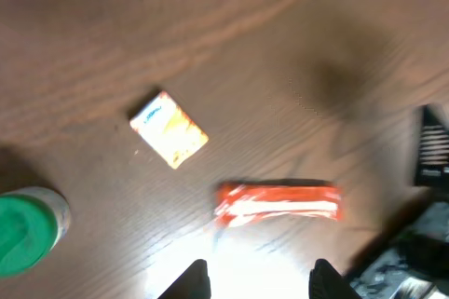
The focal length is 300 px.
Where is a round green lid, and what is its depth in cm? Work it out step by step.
Location: (11, 227)
Opposite edges: (10, 195), (10, 274)
Span in the image = 274 - 195 = 79 px
Physical span ≈ 6.7 cm
Depth = focal length * physical span / span in the image = 300 * 6.7 / 79 = 25.4 cm
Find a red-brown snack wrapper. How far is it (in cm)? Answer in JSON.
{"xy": [249, 203], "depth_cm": 41.6}
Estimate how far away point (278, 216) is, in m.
0.435
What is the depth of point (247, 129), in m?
0.410
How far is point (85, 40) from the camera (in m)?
0.332
